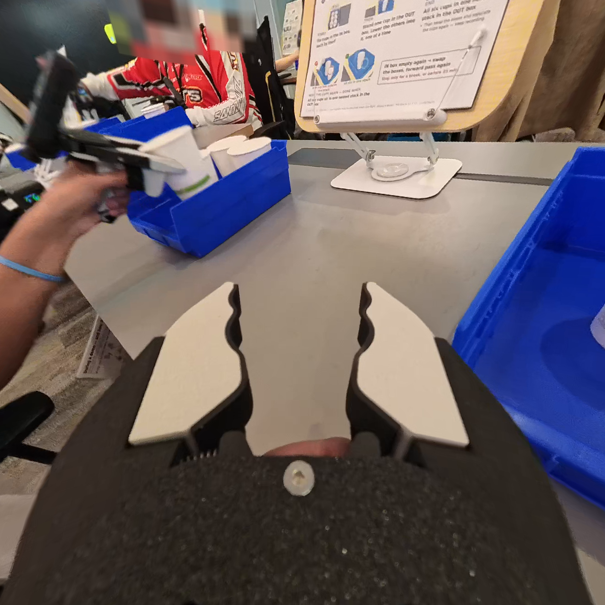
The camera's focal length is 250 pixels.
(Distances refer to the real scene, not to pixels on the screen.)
The distance from point (519, 319) to point (308, 79) is 501 millimeters.
The range from the camera to point (343, 290) is 333 millimeters.
Depth comparison of point (308, 79) and point (383, 440): the farther is point (308, 79).
The distance from the camera to point (519, 319) is 252 millimeters.
